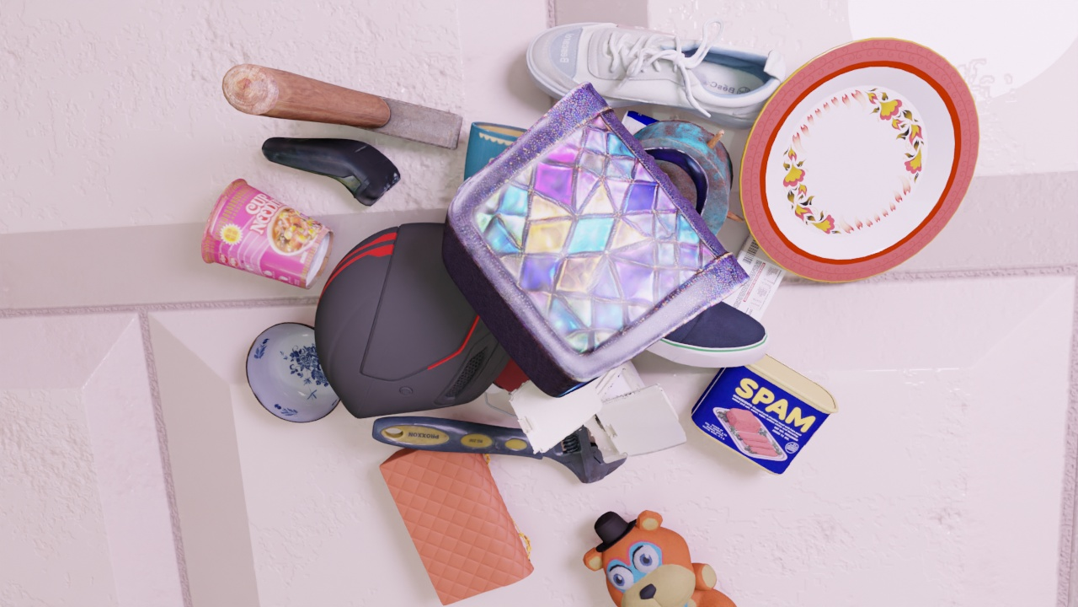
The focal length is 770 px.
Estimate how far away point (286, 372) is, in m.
0.84
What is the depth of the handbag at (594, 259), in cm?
64.0
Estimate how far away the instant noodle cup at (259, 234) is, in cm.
81.7
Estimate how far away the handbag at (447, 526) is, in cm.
85.4
